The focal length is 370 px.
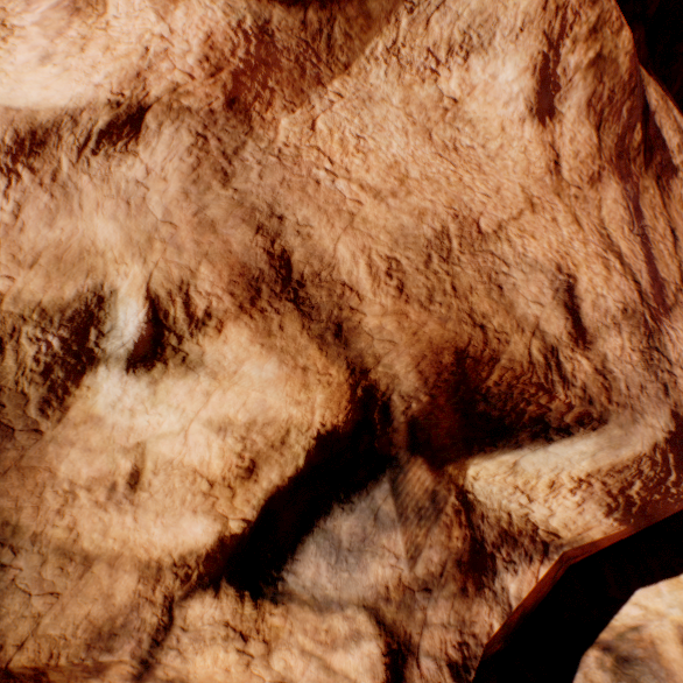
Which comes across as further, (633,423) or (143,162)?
(633,423)

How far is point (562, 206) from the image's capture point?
108 inches

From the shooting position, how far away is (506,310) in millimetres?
2173

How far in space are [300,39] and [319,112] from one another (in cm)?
58

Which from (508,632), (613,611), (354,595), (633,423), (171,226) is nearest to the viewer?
(171,226)

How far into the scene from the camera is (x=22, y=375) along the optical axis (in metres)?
2.00

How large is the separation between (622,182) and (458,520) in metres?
3.00

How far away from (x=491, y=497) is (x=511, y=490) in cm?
14

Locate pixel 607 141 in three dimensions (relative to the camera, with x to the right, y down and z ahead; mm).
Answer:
(2213, -1657, 3192)

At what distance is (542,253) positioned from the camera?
7.98ft

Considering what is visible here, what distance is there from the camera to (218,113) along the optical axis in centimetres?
202

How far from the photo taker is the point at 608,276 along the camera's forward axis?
256 centimetres

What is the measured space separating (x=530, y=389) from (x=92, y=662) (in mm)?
2725

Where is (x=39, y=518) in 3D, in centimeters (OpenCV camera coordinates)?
(-159, 93, 191)

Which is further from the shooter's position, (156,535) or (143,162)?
(156,535)

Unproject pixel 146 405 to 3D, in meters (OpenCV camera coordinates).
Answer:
(-1.09, 0.36, 2.04)

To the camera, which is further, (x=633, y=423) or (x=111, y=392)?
(x=633, y=423)

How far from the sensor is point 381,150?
93.2 inches

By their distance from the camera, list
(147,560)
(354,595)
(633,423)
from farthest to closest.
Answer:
(633,423) > (354,595) > (147,560)

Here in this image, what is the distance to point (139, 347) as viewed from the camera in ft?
6.72

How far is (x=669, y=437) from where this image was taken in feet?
7.74

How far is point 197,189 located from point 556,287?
216cm

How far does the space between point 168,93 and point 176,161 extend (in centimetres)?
41
